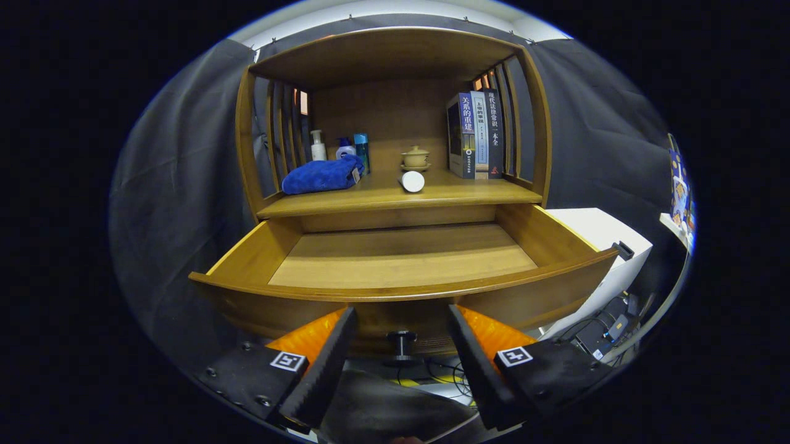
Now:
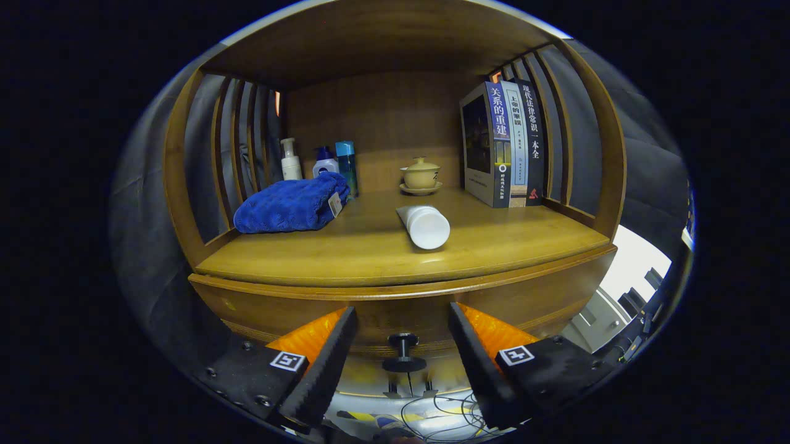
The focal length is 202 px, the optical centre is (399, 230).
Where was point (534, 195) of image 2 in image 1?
[495, 171]
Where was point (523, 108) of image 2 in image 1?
[486, 110]
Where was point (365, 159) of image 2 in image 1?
[376, 146]
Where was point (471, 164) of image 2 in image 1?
[452, 150]
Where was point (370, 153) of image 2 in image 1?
[379, 142]
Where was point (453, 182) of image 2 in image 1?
[442, 164]
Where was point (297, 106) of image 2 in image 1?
[321, 105]
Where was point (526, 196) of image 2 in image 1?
[488, 171]
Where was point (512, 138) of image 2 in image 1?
[476, 132]
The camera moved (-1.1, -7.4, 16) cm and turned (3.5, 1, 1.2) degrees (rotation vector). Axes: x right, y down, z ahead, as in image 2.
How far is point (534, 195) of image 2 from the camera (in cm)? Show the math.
Match in image 1: (495, 171)
Lens distortion: too large to triangulate
Depth by eye ≈ 28.9 cm
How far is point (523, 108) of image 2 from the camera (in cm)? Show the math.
Match in image 1: (486, 110)
Lens distortion: too large to triangulate
Depth by eye ≈ 22.1 cm
